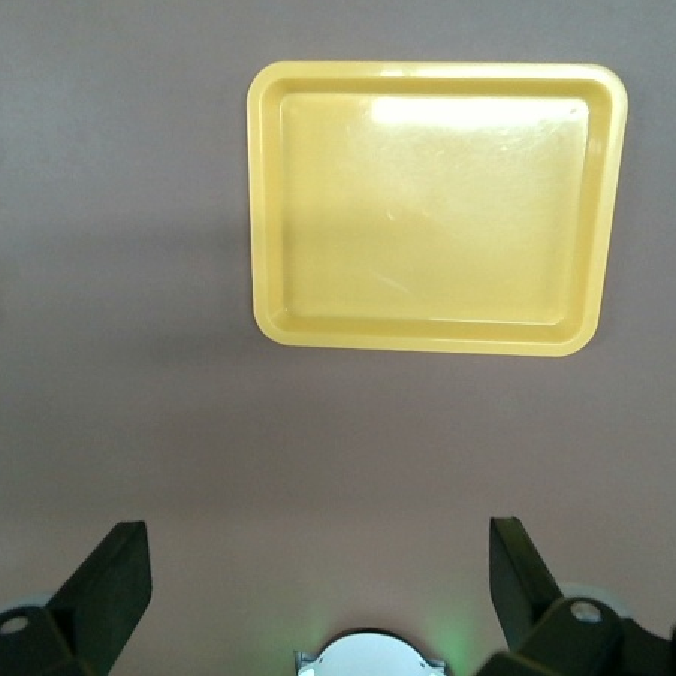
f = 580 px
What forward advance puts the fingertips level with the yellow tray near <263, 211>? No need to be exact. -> 40 centimetres
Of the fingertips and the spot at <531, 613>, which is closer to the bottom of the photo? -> The spot at <531, 613>
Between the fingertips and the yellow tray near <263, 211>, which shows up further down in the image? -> The fingertips
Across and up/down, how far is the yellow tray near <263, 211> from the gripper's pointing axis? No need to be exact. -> Left: 7 centimetres, up: 12 centimetres
